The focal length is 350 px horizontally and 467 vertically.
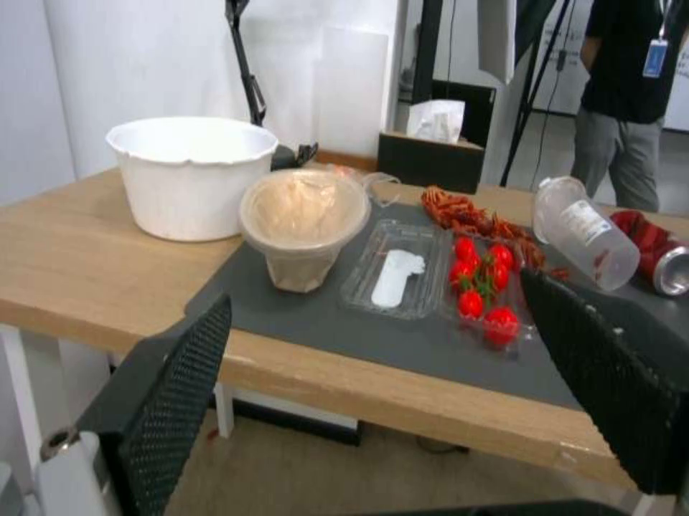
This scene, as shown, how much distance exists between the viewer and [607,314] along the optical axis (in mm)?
85

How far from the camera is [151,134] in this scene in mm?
555

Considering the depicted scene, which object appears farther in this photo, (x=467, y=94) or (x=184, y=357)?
(x=467, y=94)

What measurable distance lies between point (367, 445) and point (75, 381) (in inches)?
38.35

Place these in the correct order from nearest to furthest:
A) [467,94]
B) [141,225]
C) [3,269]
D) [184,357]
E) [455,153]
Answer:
[184,357]
[3,269]
[141,225]
[455,153]
[467,94]

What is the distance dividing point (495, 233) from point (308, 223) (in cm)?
29.5

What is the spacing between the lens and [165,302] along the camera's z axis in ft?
1.236

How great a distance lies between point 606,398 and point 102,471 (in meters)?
0.111

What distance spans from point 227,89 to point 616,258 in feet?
2.858

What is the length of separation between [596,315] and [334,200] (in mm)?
425

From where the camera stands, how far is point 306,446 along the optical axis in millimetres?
1213

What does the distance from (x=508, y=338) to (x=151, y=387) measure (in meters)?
0.345

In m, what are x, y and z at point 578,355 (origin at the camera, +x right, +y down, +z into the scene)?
(0.062, 0.019, 0.091)

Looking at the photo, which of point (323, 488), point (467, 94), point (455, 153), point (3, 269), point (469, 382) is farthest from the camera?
point (467, 94)

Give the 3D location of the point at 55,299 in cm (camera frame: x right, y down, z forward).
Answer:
(-30.4, 2.9, 36.3)

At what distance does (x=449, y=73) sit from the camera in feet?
8.512

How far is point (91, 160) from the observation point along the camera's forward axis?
1043 millimetres

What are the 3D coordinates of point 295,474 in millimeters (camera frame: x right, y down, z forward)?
(-160, 519, 1132)

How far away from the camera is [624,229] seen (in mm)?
564

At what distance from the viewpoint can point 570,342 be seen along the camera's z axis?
9.5cm

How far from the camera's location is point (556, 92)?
7.613 feet

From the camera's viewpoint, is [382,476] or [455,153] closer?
[455,153]

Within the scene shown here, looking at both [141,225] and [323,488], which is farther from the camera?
[323,488]
